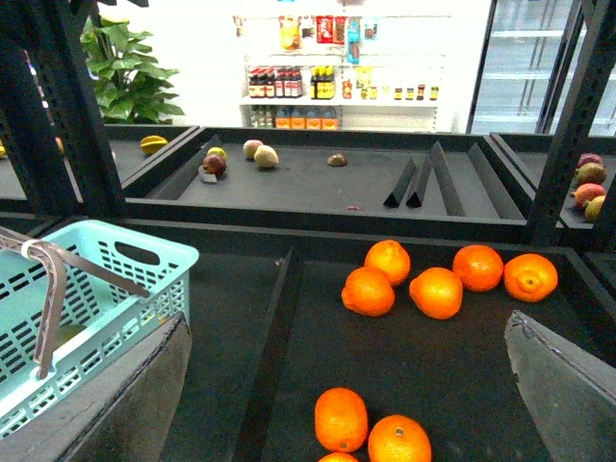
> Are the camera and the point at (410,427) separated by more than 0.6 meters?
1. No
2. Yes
1.
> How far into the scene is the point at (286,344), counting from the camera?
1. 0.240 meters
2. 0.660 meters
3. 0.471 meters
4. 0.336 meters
2.
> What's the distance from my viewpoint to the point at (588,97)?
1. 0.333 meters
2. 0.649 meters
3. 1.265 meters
2.
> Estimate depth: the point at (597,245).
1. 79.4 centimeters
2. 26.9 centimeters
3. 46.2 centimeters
1.
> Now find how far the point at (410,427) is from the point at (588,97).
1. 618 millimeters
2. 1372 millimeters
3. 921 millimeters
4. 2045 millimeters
1.
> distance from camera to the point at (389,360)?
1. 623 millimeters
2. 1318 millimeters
1.
